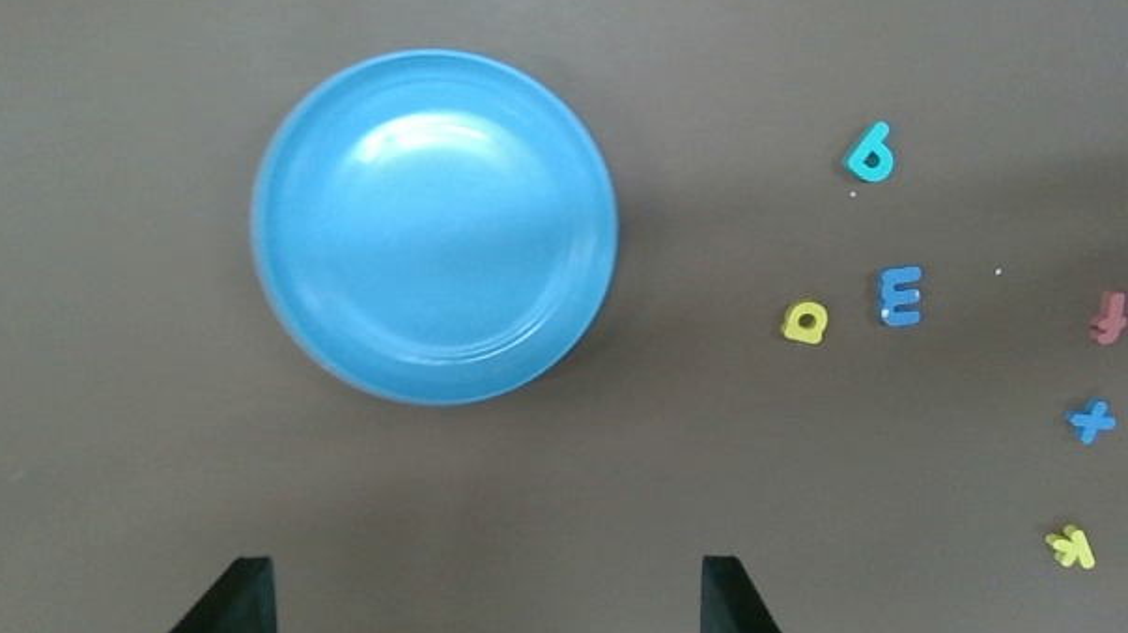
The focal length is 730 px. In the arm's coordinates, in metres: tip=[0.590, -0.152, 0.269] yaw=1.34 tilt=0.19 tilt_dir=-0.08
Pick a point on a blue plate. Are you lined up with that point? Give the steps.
Blue plate: pixel (437, 211)
Where the gripper would land: (504, 279)
Gap right in the picture ≈ -0.036 m
Gap up in the picture ≈ 0.041 m
Picture right, in the arm's axes = (cos(yaw), sin(yaw)) = (cos(1.34), sin(1.34)) = (0.229, 0.973)
Picture up, in the arm's axes = (-sin(yaw), cos(yaw)) = (-0.973, 0.229)
Move = gap right × picture right + gap up × picture up = -0.036 × (0.229, 0.973) + 0.041 × (-0.973, 0.229) = (-0.048, -0.026) m
Target = tip + move = (0.590, -0.152) + (-0.048, -0.026) = (0.542, -0.178) m
Length of the move = √((-0.048)² + (-0.026)²) = 0.055 m
Lined up (within 0.02 m)? 0.055 ≥ 0.02, so no
